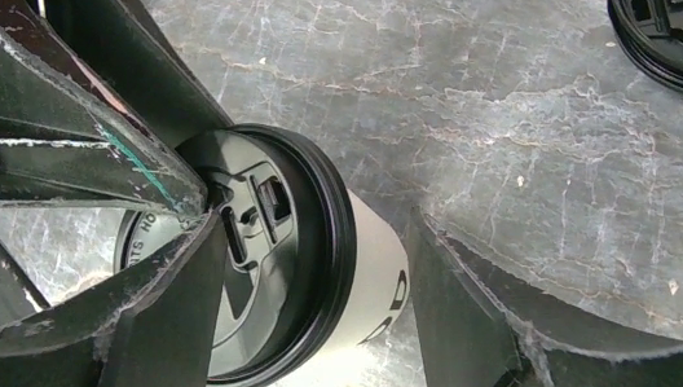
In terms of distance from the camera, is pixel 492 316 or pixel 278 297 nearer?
pixel 492 316

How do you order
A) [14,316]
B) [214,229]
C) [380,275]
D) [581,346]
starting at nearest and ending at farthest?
[581,346] → [214,229] → [380,275] → [14,316]

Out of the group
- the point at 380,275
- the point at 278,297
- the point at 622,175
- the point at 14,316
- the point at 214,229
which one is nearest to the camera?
the point at 214,229

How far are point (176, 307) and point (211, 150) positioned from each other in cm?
9.4

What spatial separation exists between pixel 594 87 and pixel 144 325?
0.23 m

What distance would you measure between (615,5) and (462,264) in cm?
16.8

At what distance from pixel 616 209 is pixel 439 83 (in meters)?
0.10

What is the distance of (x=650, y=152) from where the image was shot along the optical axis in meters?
0.24

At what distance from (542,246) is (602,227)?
0.03 meters

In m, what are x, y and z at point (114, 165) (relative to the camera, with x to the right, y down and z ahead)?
(-0.073, -0.009, 0.176)

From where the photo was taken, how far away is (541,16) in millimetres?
272

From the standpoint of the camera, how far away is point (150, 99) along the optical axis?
20.5 centimetres

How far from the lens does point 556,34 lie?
26.6 centimetres

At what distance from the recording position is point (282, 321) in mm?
161

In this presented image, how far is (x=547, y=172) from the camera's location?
0.26 meters

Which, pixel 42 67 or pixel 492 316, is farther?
pixel 42 67

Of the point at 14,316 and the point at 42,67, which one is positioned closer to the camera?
the point at 42,67

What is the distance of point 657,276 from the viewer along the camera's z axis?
23.0 cm

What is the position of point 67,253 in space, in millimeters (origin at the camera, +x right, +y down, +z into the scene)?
(-185, 40, 373)

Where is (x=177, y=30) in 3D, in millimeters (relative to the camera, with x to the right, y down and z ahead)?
(-113, -112, 374)

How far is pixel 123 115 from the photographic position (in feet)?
0.55

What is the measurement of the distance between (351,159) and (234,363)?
0.15m

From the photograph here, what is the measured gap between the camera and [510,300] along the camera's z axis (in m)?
0.09
